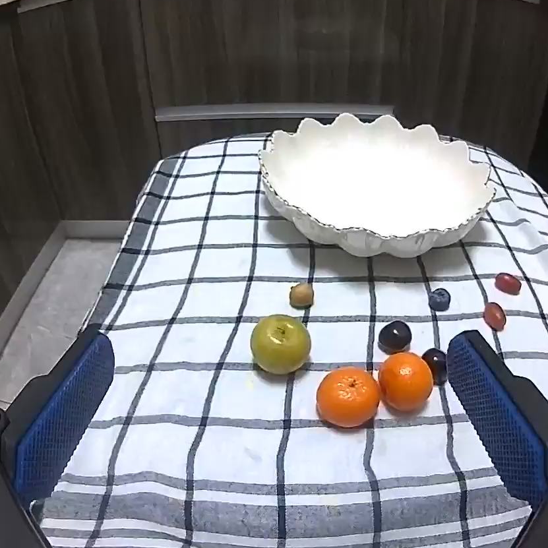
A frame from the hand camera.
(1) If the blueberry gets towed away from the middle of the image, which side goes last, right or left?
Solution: Left
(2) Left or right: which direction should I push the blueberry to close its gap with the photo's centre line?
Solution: Left
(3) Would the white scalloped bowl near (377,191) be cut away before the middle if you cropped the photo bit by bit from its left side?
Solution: No
